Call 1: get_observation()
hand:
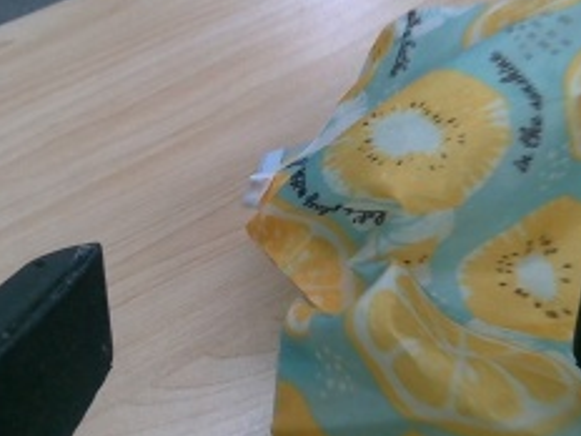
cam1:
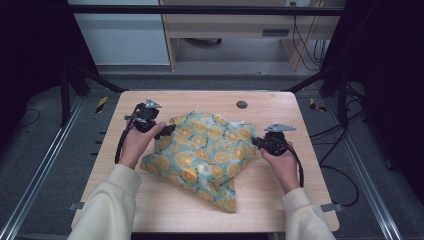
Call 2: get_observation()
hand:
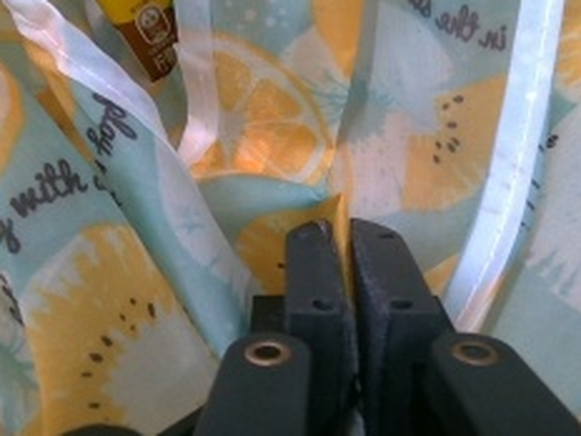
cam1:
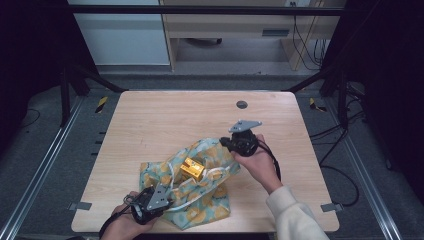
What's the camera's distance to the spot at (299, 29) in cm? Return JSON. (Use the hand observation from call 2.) {"result_cm": 14}
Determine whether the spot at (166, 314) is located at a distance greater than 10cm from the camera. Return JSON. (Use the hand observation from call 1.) {"result": true}
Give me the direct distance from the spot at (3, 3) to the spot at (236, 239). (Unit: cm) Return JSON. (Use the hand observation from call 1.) {"result_cm": 126}
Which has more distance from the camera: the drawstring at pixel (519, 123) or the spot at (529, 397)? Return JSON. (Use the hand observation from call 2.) {"result": "drawstring at pixel (519, 123)"}
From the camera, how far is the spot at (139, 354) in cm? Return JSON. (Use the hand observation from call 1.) {"result_cm": 22}
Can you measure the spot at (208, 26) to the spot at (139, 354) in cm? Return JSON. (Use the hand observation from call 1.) {"result_cm": 19}
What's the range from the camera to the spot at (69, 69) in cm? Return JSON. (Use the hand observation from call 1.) {"result_cm": 30}
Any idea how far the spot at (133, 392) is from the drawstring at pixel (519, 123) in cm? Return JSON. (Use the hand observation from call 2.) {"result_cm": 8}
